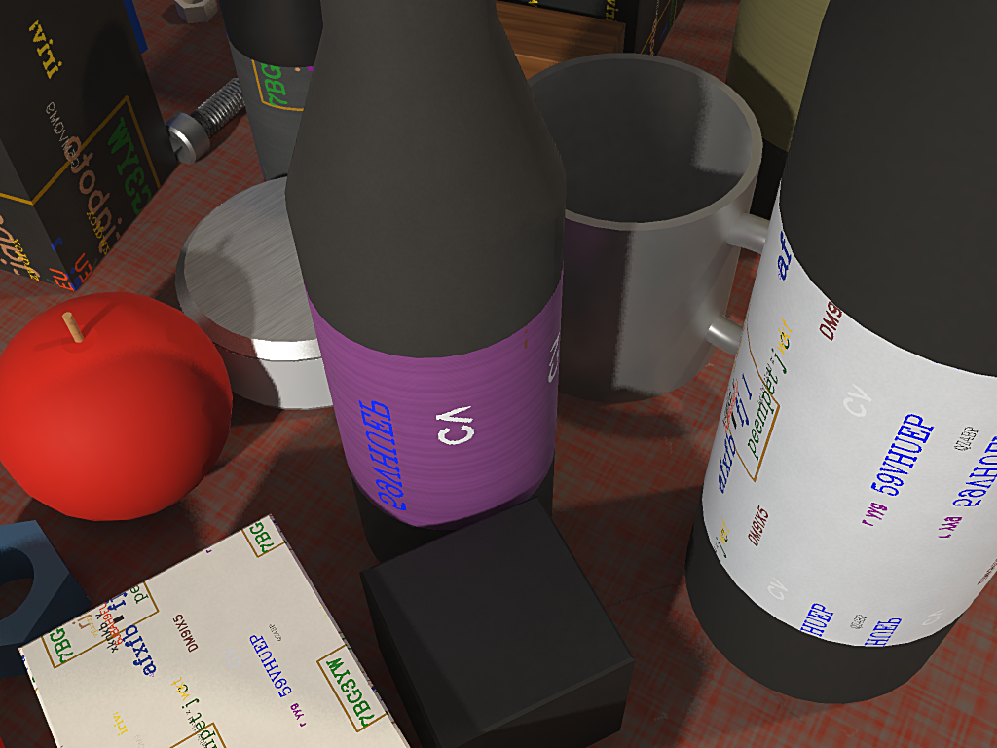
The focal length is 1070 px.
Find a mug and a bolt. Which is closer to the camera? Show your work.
Mug: pixel (644, 171), depth ≈ 38.0 cm
Bolt: pixel (203, 123), depth ≈ 43.5 cm
Depths: 38.0 < 43.5
Closer: mug
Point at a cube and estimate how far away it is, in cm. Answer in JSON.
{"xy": [499, 637], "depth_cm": 25.9}
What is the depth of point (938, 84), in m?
0.154
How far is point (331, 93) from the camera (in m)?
0.197
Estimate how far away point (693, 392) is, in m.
0.365
